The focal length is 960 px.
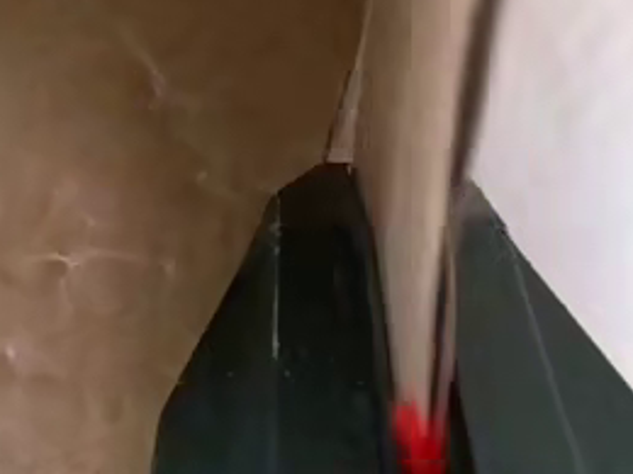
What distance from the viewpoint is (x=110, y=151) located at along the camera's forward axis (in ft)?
0.287

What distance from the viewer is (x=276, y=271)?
0.237ft

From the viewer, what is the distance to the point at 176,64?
0.086 meters

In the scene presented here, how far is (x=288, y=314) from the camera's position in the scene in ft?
0.228

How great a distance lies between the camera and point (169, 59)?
86mm

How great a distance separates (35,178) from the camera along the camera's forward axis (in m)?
0.086

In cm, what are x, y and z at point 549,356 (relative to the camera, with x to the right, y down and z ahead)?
(1.6, 0.8, 6.9)

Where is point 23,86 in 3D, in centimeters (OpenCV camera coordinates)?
(-2.6, -1.3, 8.3)

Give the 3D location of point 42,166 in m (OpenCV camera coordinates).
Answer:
(-0.025, -0.006, 0.086)

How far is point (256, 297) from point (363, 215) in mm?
11

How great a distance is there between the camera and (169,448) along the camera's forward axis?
0.064m

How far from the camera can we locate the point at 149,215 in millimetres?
91

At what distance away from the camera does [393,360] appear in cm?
6.8
